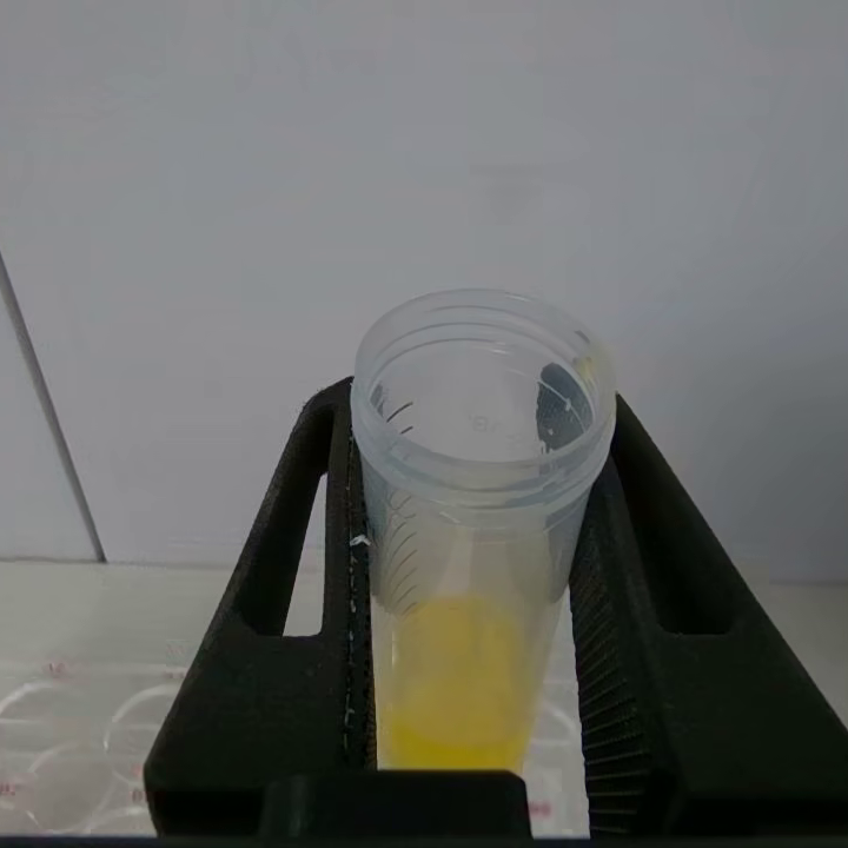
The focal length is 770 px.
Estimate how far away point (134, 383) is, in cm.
28.9
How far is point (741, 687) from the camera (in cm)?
7.3
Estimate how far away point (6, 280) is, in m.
0.262
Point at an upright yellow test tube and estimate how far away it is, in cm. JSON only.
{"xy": [469, 554], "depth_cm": 9.8}
